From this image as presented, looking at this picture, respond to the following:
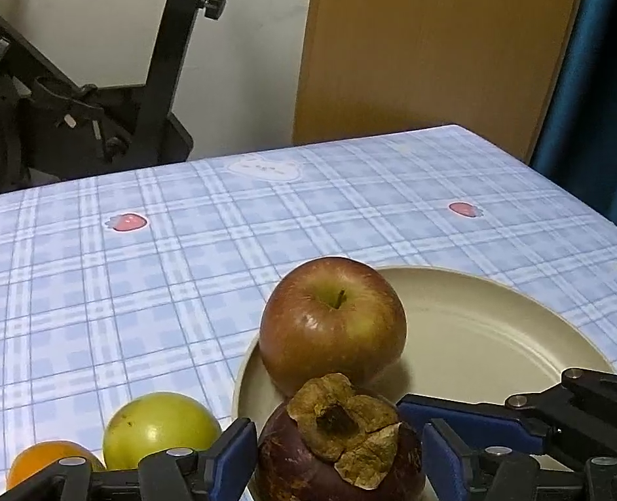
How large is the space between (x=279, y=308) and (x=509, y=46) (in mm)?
492

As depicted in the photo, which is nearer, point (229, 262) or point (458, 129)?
point (229, 262)

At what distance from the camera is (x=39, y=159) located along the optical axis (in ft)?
3.198

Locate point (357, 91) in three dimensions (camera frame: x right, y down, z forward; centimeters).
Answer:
(5.7, -19.3, 57.0)

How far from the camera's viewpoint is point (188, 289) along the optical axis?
27.9 cm

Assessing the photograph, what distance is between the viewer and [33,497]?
0.074 meters

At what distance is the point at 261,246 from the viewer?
0.320 metres

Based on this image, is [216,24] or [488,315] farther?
[216,24]

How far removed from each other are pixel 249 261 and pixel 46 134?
86.1 cm

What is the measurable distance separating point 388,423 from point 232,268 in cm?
17.8

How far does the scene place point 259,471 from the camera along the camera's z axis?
14.1 cm

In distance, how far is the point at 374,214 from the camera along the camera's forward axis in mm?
370

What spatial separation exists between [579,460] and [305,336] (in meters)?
0.108

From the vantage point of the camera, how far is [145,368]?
22.7 centimetres

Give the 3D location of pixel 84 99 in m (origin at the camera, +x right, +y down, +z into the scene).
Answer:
(-0.369, -0.258, 0.728)

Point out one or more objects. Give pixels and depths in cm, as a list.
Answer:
- dark purple mangosteen [340,461]: 13.1 cm
- red-green apple [334,323]: 18.4 cm
- green fruit [160,428]: 15.3 cm
- exercise bike [52,88]: 70.7 cm
- cream plate [511,330]: 25.3 cm

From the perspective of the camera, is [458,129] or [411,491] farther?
[458,129]

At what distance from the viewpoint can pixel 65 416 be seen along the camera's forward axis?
0.646ft
